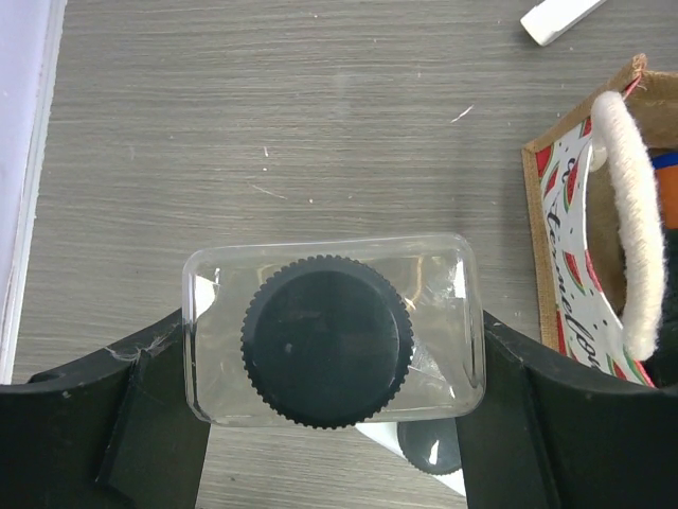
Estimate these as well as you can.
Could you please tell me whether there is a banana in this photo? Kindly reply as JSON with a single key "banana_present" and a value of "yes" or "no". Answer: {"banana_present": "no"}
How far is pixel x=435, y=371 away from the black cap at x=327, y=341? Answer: 29 mm
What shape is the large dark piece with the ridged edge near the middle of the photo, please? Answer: Round
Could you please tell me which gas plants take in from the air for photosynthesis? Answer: Carbon dioxide
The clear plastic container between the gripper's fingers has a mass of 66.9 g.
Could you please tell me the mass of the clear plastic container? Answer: The clear plastic container has a mass of 66.9 g.
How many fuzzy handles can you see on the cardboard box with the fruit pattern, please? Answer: Just one
